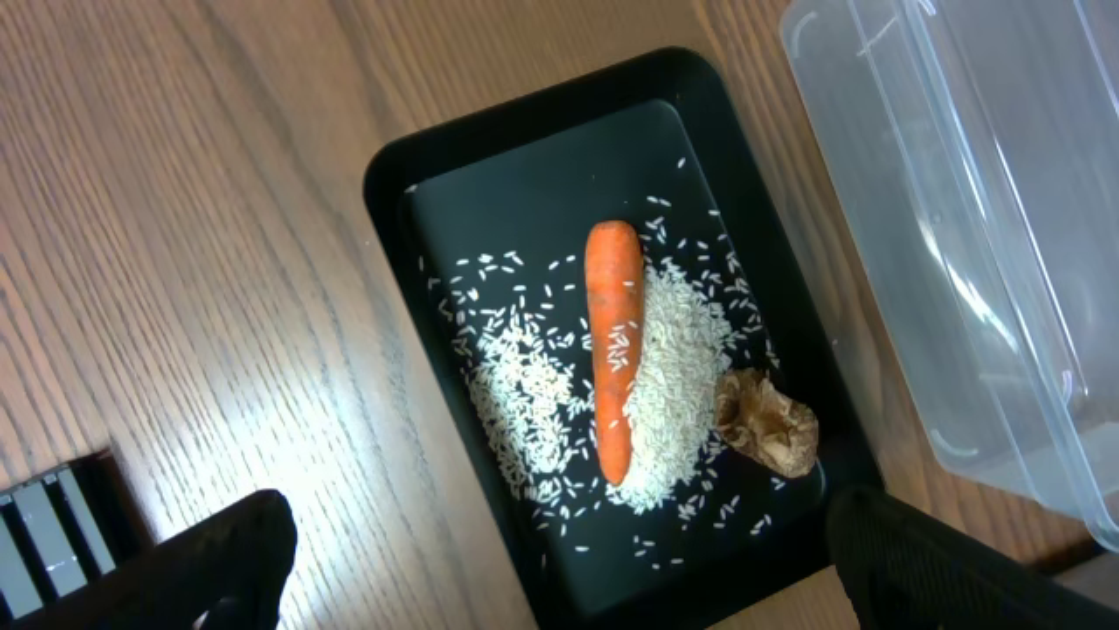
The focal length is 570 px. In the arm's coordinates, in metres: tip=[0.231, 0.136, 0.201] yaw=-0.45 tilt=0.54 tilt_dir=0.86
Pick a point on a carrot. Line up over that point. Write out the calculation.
Carrot: at (616, 279)
Where the gripper would land: (501, 403)
Offset right in the picture ≈ 0.055 m
Offset up in the picture ≈ 0.065 m
Picture right, in the arm's axes = (cos(yaw), sin(yaw)) = (cos(-0.45), sin(-0.45)) = (0.900, -0.435)
Picture up, in the arm's axes = (-sin(yaw), cos(yaw)) = (0.435, 0.900)
Move = offset right × picture right + offset up × picture up = 0.055 × (0.900, -0.435) + 0.065 × (0.435, 0.900) = (0.078, 0.035) m
New position = tip + move = (0.231, 0.136) + (0.078, 0.035) = (0.309, 0.171) m
Distance to move = √(0.078² + 0.035²) = 0.085 m
Lined up already (within 0.02 m)? 0.085 ≥ 0.02, so no
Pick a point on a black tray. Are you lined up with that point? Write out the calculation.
Black tray: at (495, 184)
Where the gripper would land: (501, 403)
Offset right in the picture ≈ -0.006 m
Offset up in the picture ≈ 0.118 m
Picture right, in the arm's axes = (cos(yaw), sin(yaw)) = (cos(-0.45), sin(-0.45)) = (0.900, -0.435)
Picture up, in the arm's axes = (-sin(yaw), cos(yaw)) = (0.435, 0.900)
Move = offset right × picture right + offset up × picture up = -0.006 × (0.900, -0.435) + 0.118 × (0.435, 0.900) = (0.046, 0.109) m
New position = tip + move = (0.231, 0.136) + (0.046, 0.109) = (0.277, 0.245) m
Distance to move = √(0.046² + 0.109²) = 0.118 m
Lined up (within 0.02 m)? 0.118 ≥ 0.02, so no
